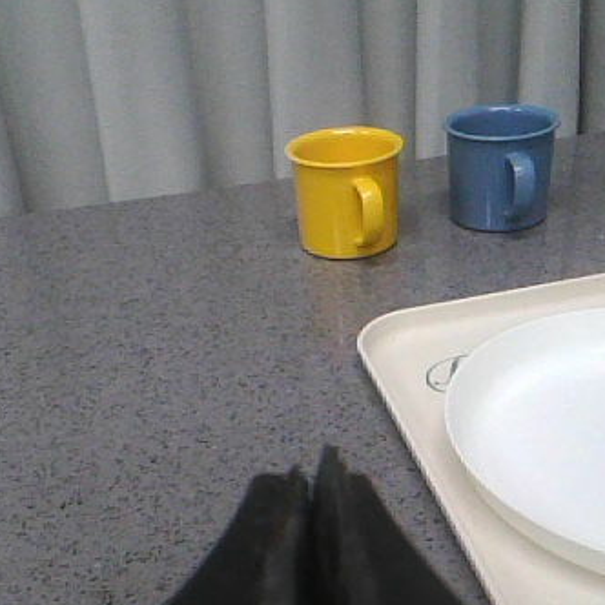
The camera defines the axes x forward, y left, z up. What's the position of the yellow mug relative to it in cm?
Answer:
56.0, -1.8, 10.7
